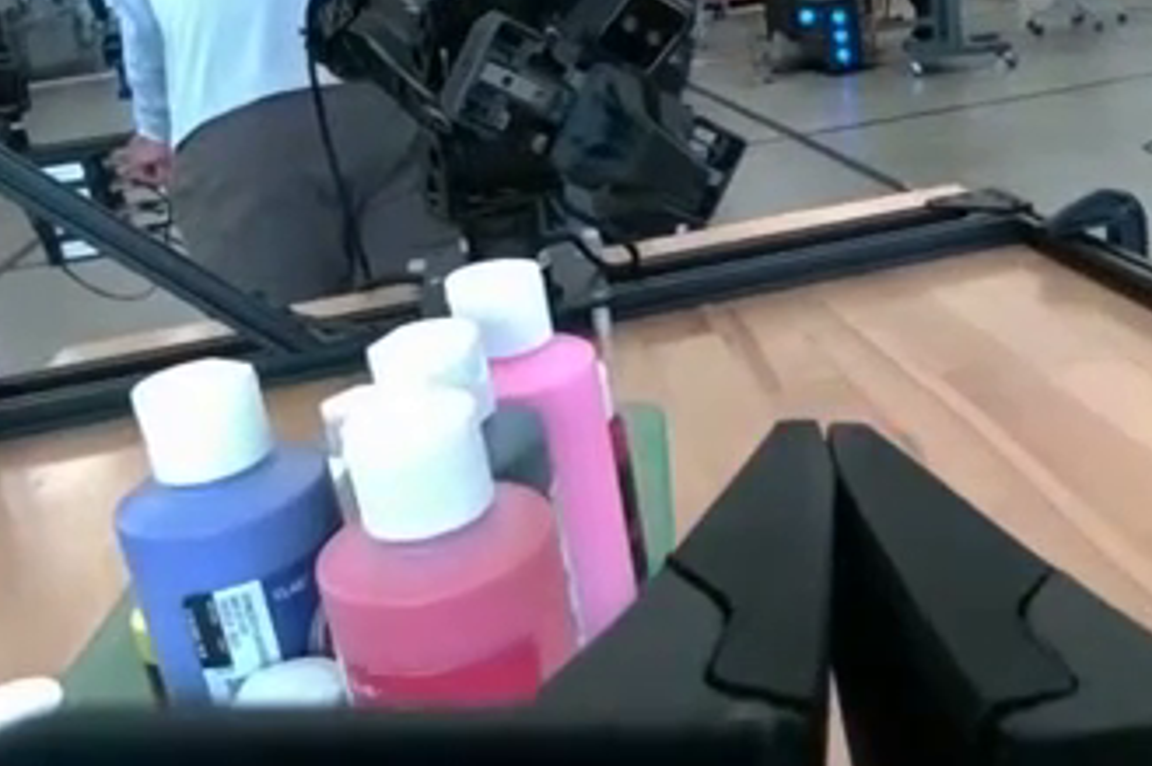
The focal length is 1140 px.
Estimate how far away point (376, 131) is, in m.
1.374
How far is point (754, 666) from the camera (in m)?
0.062
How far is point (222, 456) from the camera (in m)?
0.263
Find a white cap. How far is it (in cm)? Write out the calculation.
Location: (197, 403)
Edge pixels: (140, 437), (262, 406)
Apparent span = sqrt((262 - 140)**2 + (437 - 406)**2) = 126 px
Physical span ~ 2.8 cm
Distance = focal length * physical span / apparent span = 1140 * 2.8 / 126 = 25.3 cm
